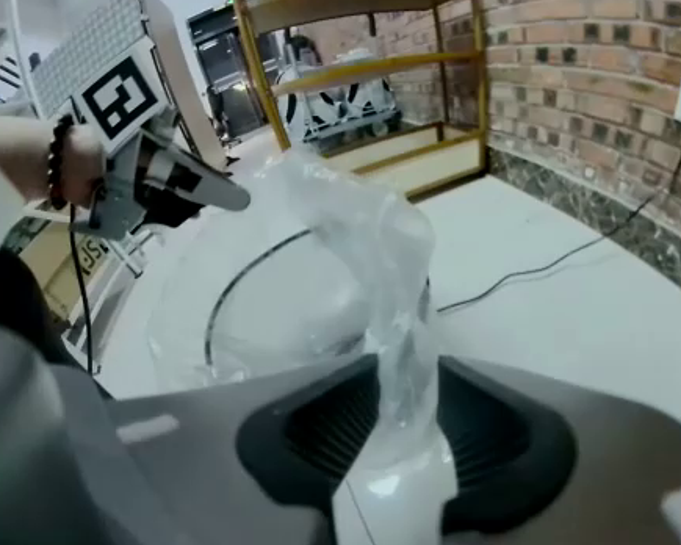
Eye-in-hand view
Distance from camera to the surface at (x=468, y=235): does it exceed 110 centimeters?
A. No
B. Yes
A
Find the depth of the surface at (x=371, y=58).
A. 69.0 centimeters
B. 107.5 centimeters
B
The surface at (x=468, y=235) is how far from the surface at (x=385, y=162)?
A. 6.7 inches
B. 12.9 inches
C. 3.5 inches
B
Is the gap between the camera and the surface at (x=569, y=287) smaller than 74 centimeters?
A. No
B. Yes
B
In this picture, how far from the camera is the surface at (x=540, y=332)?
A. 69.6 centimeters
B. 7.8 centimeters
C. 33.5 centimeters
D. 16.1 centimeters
C
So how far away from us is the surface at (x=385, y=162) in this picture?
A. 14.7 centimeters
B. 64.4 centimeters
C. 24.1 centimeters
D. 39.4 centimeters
B
